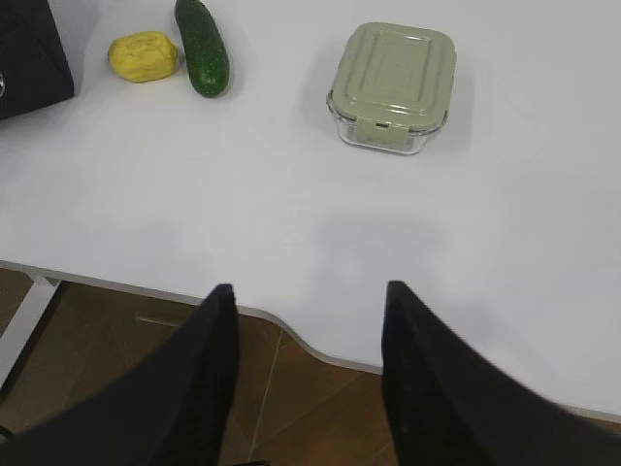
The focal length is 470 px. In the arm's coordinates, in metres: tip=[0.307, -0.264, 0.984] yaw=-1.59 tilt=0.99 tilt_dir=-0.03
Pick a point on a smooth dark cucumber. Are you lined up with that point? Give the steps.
Smooth dark cucumber: at (202, 46)
Going straight down, the gripper lands at: (300, 440)
Offset right in the picture ≈ -0.096 m
Offset up in the picture ≈ 0.367 m
Picture right, in the arm's axes = (cos(yaw), sin(yaw)) = (cos(-1.59), sin(-1.59)) = (-0.019, -1.000)
Picture up, in the arm's axes = (-sin(yaw), cos(yaw)) = (1.000, -0.019)
Move = offset right × picture right + offset up × picture up = -0.096 × (-0.019, -1.000) + 0.367 × (1.000, -0.019) = (0.369, 0.089) m
Goal = tip + move = (0.307, -0.264) + (0.369, 0.089) = (0.676, -0.175) m
Distance to move = √(0.369² + 0.089²) = 0.380 m
Lined up (within 0.02 m)? 0.380 ≥ 0.02, so no
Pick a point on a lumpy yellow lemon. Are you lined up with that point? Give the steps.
Lumpy yellow lemon: at (144, 55)
Going straight down, the gripper lands at: (300, 440)
Offset right in the picture ≈ -0.154 m
Offset up in the picture ≈ 0.355 m
Picture right, in the arm's axes = (cos(yaw), sin(yaw)) = (cos(-1.59), sin(-1.59)) = (-0.019, -1.000)
Picture up, in the arm's axes = (-sin(yaw), cos(yaw)) = (1.000, -0.019)
Move = offset right × picture right + offset up × picture up = -0.154 × (-0.019, -1.000) + 0.355 × (1.000, -0.019) = (0.358, 0.147) m
Goal = tip + move = (0.307, -0.264) + (0.358, 0.147) = (0.665, -0.117) m
Distance to move = √(0.358² + 0.147²) = 0.387 m
Lined up (within 0.02 m)? 0.387 ≥ 0.02, so no
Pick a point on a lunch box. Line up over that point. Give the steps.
Lunch box: at (392, 86)
Going straight down, the gripper lands at: (300, 440)
Offset right in the picture ≈ 0.084 m
Offset up in the picture ≈ 0.277 m
Picture right, in the arm's axes = (cos(yaw), sin(yaw)) = (cos(-1.59), sin(-1.59)) = (-0.019, -1.000)
Picture up, in the arm's axes = (-sin(yaw), cos(yaw)) = (1.000, -0.019)
Move = offset right × picture right + offset up × picture up = 0.084 × (-0.019, -1.000) + 0.277 × (1.000, -0.019) = (0.275, -0.089) m
Goal = tip + move = (0.307, -0.264) + (0.275, -0.089) = (0.582, -0.353) m
Distance to move = √(0.275² + (-0.089)²) = 0.289 m
Already lined up (within 0.02 m)? 0.289 ≥ 0.02, so no
